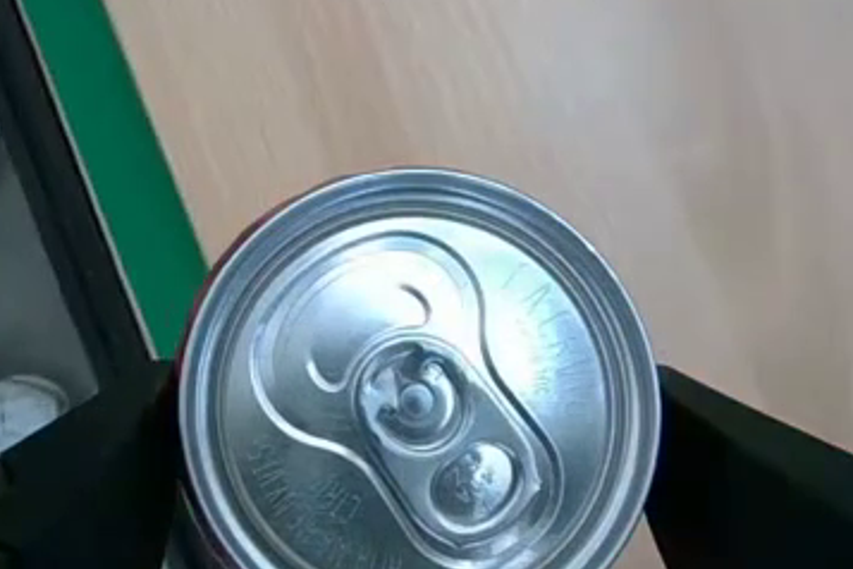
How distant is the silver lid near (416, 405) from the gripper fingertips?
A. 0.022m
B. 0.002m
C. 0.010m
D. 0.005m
A. 0.022m
